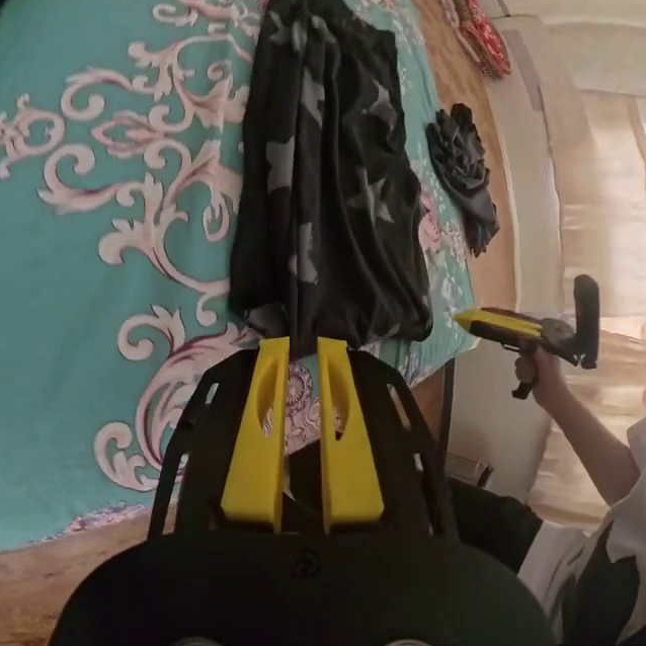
The direct distance between the surface at 371,522 and the surface at 113,430 works out to 5.2 inches.
The estimated depth of the surface at 137,304 from the camera is 5.0 inches.
Seen from the camera, the surface at 142,237 lies further off than the surface at 371,522 by about 2.8 inches.
As for the surface at 113,430 and the surface at 195,127, the farther away is the surface at 195,127.
Along the camera's viewing axis, the surface at 446,244 is 17.4 inches out.
The surface at 195,127 lies at a distance from the surface at 137,304 of about 4.6 inches.
The camera is separated from the surface at 97,204 by 4.4 inches.
